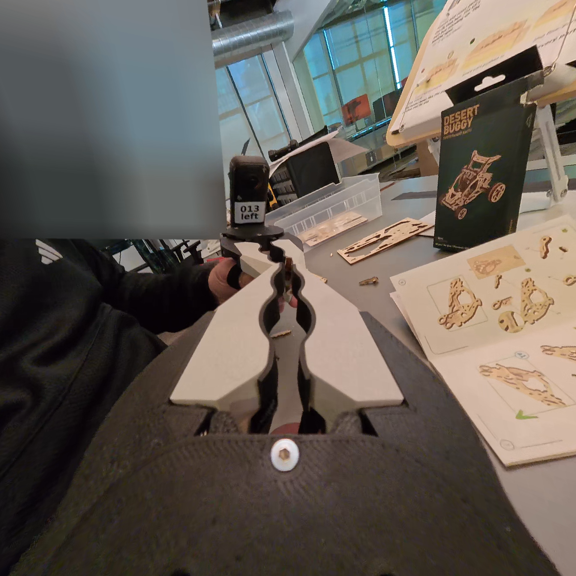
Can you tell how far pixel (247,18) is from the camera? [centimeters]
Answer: Roughly 387.5 centimeters.
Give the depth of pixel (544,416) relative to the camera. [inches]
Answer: Pixel (544,416) sits about 6.1 inches away.
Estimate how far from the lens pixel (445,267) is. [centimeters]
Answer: Roughly 24.0 centimeters from the viewpoint.
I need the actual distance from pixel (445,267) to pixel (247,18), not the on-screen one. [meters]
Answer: 5.688 meters
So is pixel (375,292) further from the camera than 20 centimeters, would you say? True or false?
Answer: true
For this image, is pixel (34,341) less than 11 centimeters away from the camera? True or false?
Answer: false
